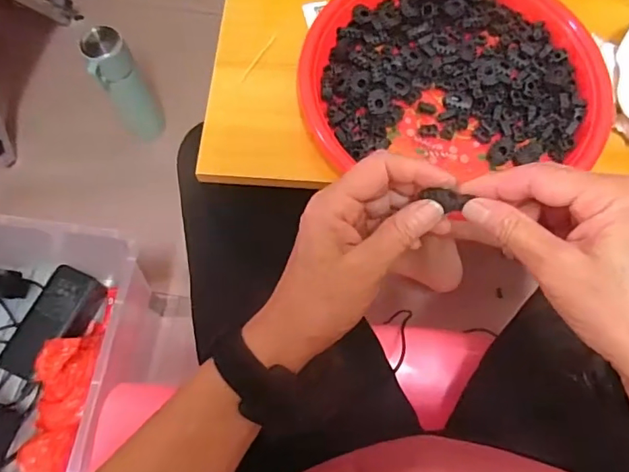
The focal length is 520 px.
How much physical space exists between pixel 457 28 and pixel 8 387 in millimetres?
642

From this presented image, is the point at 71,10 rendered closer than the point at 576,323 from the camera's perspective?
No

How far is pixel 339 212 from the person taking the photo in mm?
285

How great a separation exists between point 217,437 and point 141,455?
1.57 inches

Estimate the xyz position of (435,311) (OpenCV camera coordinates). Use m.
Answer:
(0.201, 0.123, 0.856)

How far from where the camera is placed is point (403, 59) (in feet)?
1.382

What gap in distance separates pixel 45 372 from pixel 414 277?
1.527 feet

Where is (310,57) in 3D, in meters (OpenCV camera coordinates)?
(-0.003, -0.145, 0.412)

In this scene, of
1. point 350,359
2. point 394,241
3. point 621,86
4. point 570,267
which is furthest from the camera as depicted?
point 350,359

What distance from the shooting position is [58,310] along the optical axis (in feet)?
2.044

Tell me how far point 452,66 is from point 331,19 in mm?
110

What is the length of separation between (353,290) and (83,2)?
1.124 m

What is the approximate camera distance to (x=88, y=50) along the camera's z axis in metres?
0.781

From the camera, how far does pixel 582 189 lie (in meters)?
0.249

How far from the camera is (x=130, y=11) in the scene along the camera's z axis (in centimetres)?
118.8

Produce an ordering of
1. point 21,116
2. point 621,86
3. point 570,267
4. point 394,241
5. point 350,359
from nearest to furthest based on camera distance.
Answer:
point 570,267 < point 394,241 < point 621,86 < point 350,359 < point 21,116

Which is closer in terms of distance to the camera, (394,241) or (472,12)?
(394,241)

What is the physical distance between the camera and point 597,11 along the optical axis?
46.0 cm

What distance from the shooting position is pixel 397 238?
286mm

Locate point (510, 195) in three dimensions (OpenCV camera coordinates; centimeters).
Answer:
(10.7, -2.2, 27.8)

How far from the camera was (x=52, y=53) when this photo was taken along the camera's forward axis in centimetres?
107.1

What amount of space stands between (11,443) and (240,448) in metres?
0.437

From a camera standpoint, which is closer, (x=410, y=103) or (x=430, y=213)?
(x=430, y=213)
